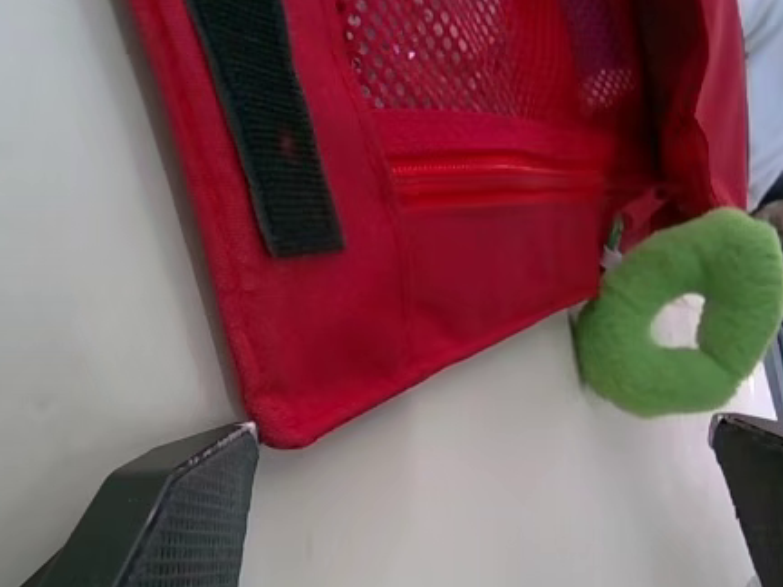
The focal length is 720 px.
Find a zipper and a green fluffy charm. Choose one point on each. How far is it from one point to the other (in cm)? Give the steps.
Zipper: pixel (497, 178), depth ≈ 17.3 cm
Green fluffy charm: pixel (722, 256), depth ≈ 23.2 cm
Offset across the image ≈ 8.0 cm
Depth offset = 23.2 - 17.3 = 5.9 cm
Total distance = √(offset across the image² + depth offset²) = √(8.0² + 5.9²) = 9.9 cm
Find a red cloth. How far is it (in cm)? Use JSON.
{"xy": [510, 93], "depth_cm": 18.5}
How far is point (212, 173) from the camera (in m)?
0.10
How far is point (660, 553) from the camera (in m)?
0.28
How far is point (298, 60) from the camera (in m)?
0.12
